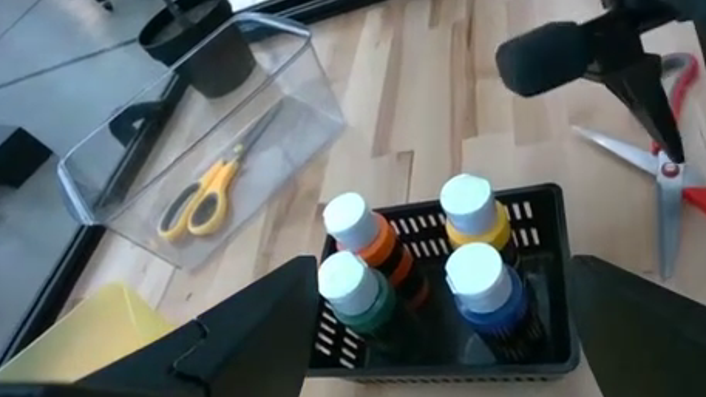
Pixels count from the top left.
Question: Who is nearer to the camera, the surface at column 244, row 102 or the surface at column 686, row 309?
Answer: The surface at column 686, row 309

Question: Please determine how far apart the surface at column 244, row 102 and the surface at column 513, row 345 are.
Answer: About 28.4 cm

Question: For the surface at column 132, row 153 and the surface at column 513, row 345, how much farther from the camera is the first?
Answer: About 33.7 cm

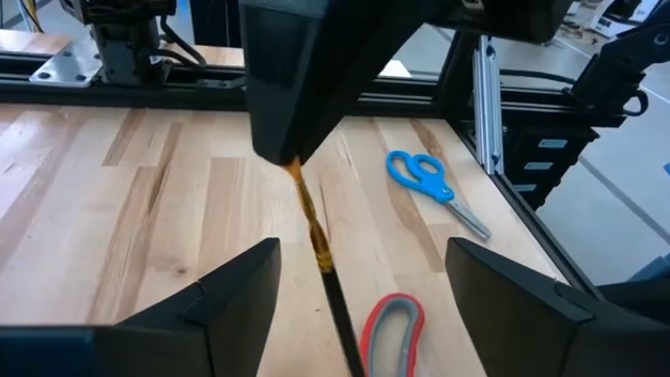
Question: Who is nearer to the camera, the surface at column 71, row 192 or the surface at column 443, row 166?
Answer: The surface at column 71, row 192

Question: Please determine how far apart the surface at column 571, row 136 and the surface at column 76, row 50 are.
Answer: About 62.1 cm

